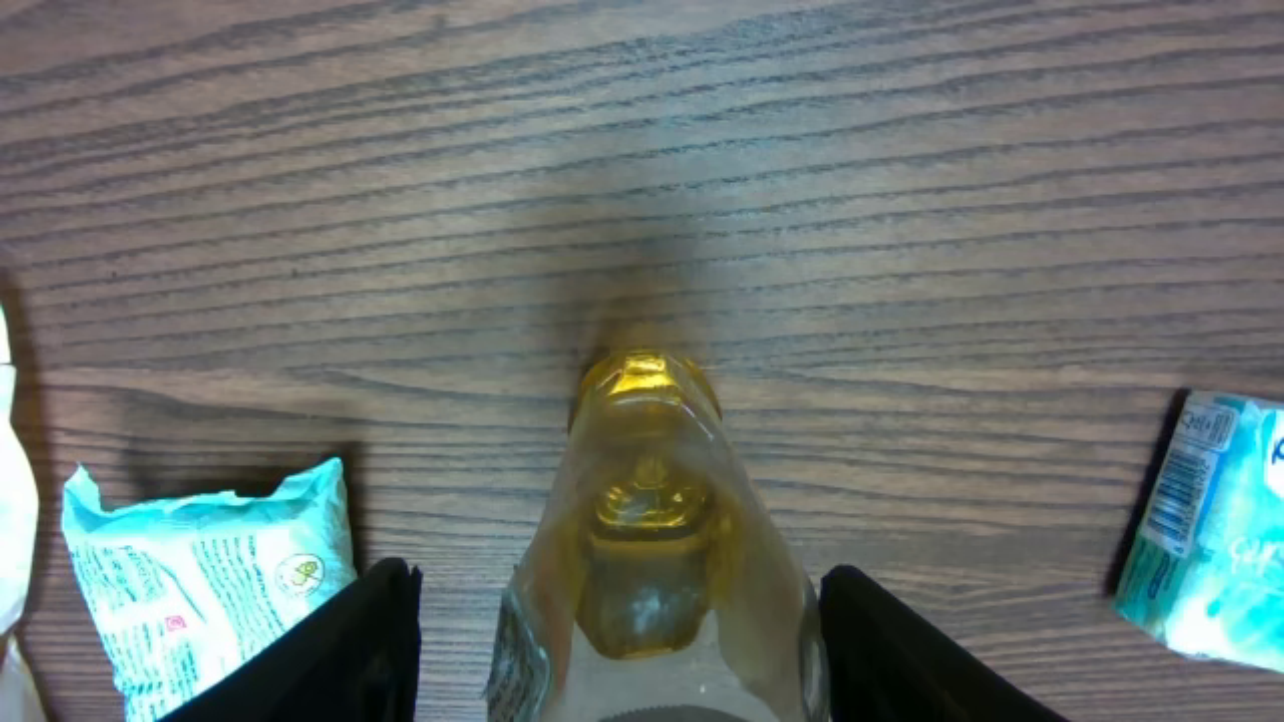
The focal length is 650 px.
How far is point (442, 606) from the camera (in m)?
0.21
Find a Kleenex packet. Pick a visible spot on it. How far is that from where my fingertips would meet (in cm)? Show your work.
Where the fingertips would meet: at (634, 596), depth ≈ 9.5 cm
Kleenex packet: at (1200, 584), depth ≈ 18.4 cm
Forward = object depth − fingertip depth = 18.4 − 9.5 = 8.9 cm
Right of the fingertips ≈ 16.2 cm
Down from the fingertips ≈ 3.0 cm
Total distance = √(forward² + right² + down²) = √(8.9² + 16.2² + 3.0²) = 18.7 cm
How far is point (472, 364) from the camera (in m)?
0.20
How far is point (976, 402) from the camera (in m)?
0.20
